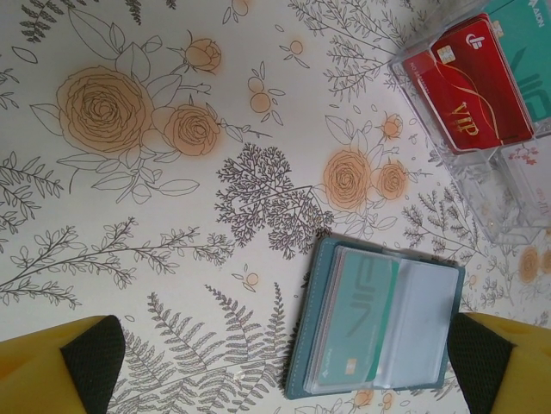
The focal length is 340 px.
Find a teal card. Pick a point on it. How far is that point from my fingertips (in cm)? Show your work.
Where the fingertips would meet: at (284, 330), depth ≈ 9.4 cm
Teal card: at (356, 320), depth ≈ 22.6 cm
Forward = object depth - fingertip depth = 22.6 - 9.4 = 13.2 cm
Right of the fingertips ≈ 5.1 cm
Down from the fingertips ≈ 4.2 cm
Distance = √(forward² + right² + down²) = √(13.2² + 5.1² + 4.2²) = 14.8 cm
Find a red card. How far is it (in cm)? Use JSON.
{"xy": [473, 85], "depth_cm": 22.5}
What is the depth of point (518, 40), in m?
0.210
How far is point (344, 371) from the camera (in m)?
0.224
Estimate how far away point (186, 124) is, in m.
0.173
